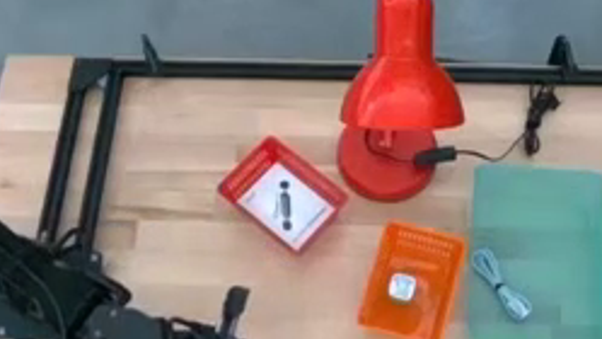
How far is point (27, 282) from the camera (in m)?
0.77
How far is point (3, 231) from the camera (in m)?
0.75
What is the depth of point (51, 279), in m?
0.79
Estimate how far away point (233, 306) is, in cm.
84.3
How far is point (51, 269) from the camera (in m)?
0.79
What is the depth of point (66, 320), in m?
0.80
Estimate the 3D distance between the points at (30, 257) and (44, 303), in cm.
5.0
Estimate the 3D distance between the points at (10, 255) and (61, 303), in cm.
7.2
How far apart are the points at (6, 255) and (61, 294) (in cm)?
6.9
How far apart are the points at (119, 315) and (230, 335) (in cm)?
14.9
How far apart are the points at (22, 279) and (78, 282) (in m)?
0.05
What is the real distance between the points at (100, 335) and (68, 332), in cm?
8.4
